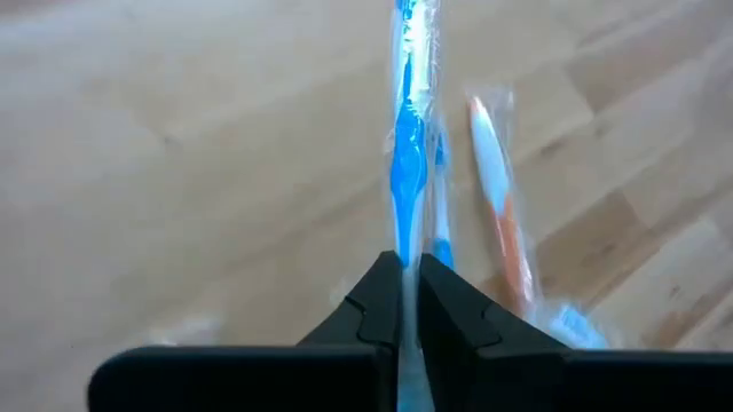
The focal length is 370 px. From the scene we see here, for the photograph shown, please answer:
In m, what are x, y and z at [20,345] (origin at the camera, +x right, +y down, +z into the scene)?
(-0.134, 0.052, 0.141)

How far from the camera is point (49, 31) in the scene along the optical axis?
171mm

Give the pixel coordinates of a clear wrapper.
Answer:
(407, 160)

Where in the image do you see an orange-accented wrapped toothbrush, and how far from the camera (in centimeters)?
(498, 188), 20.3 centimeters

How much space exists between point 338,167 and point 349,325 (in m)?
0.129

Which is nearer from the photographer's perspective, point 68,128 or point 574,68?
point 68,128

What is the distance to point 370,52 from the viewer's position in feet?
0.677

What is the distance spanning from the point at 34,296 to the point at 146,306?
0.041 m

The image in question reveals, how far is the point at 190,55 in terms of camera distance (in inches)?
7.21

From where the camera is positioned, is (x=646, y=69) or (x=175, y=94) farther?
(x=646, y=69)

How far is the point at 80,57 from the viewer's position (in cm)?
17.1

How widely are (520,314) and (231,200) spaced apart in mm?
153

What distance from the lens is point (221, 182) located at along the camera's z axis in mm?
172

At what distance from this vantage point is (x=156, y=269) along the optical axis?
0.157m

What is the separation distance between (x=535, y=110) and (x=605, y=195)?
2.56 inches

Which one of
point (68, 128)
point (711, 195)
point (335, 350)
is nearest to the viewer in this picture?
point (335, 350)

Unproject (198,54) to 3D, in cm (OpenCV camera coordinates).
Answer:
(-8.5, -7.7, 18.4)

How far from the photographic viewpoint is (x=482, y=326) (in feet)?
0.208

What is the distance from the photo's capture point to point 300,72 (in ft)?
0.636
